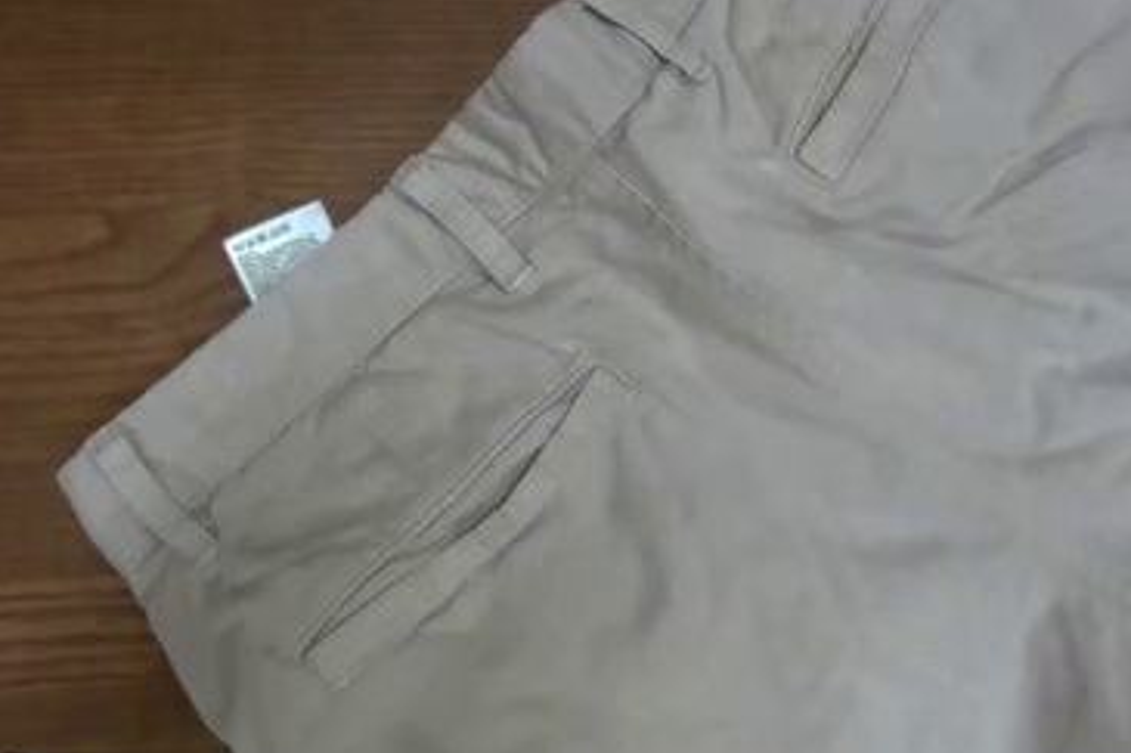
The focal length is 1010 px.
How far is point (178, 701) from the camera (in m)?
0.337
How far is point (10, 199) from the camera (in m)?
0.344
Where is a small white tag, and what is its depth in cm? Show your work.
Pixel: (271, 249)
Edges: (236, 271), (329, 228)
Span in the image = √((329 − 236)² + (271 − 228)²) = 102 px
Physical span ≈ 3.6 cm
Depth = focal length × physical span / span in the image = 1010 × 3.6 / 102 = 35.6 cm
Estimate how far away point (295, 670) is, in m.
0.342
